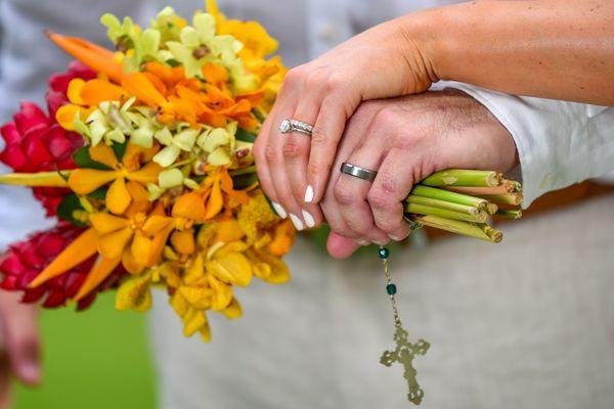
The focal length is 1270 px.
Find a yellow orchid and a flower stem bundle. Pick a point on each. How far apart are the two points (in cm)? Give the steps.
Yellow orchid: at (116, 174), depth ~ 75.9 cm
Flower stem bundle: at (465, 202), depth ~ 69.3 cm
Gap in the image plane ~ 20.1 cm
Depth gap = 75.9 - 69.3 = 6.6 cm
Straight-line distance = sqrt(gap in the image plane**2 + depth gap**2) = sqrt(20.1**2 + 6.6**2) = 21.2 cm
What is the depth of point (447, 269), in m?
0.917
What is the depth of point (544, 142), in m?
0.737
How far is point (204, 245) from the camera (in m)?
0.779
